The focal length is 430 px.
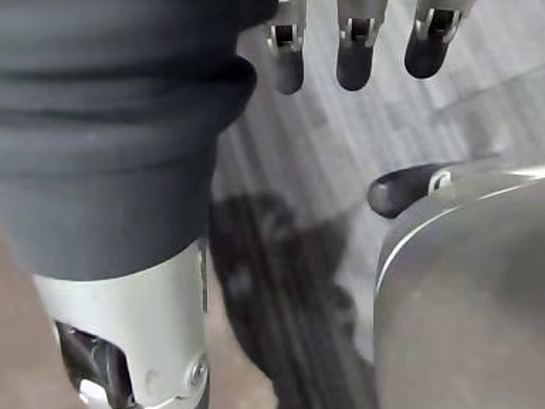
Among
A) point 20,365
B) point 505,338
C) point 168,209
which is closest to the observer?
point 168,209

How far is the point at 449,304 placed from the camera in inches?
4.69

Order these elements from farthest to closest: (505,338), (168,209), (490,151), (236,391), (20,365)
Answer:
1. (490,151)
2. (236,391)
3. (20,365)
4. (505,338)
5. (168,209)

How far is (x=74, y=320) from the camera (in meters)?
0.07

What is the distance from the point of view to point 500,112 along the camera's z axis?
52.5 cm

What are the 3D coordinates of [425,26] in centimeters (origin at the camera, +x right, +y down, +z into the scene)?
(5.6, -6.5, 15.0)

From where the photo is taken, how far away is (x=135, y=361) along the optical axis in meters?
0.08

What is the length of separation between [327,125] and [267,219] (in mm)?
164

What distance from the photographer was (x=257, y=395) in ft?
1.18

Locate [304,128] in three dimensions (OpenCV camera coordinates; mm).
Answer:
(48, -114, 629)

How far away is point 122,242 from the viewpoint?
2.45 inches

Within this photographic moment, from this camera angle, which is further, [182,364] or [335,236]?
[335,236]

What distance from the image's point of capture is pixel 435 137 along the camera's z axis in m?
0.55

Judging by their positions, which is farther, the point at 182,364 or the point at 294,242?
the point at 294,242

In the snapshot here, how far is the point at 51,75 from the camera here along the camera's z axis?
1.84 inches

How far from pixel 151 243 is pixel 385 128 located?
0.56 meters

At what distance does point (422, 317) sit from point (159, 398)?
0.08 m

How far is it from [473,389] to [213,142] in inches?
3.24

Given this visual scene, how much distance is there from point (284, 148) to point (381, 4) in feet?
1.57

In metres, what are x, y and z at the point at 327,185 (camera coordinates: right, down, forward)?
(0.079, -0.028, 0.607)

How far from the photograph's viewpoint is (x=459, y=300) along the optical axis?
118 mm

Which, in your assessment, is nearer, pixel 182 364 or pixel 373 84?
pixel 182 364

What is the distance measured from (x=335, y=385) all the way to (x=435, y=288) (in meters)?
0.50
